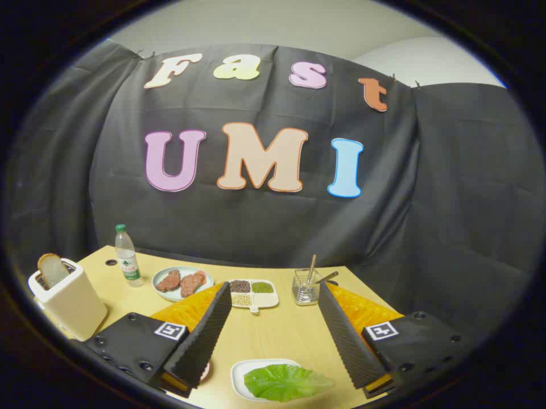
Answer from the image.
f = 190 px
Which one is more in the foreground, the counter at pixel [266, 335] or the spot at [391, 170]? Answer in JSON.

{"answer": "counter at pixel [266, 335]"}

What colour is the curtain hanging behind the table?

Black

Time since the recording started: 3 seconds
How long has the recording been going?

3 seconds

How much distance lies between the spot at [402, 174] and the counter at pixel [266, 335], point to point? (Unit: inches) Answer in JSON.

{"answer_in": 41.6}

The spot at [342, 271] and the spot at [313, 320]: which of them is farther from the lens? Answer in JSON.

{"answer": "spot at [342, 271]"}

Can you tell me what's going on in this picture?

A two-fingered gripper reaches over a light wooden table set with food, a bottle and a toaster, in front of a dark curtain decorated with large colourful letters.

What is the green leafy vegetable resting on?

A white plate

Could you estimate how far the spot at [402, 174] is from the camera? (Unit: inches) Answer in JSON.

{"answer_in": 33.3}

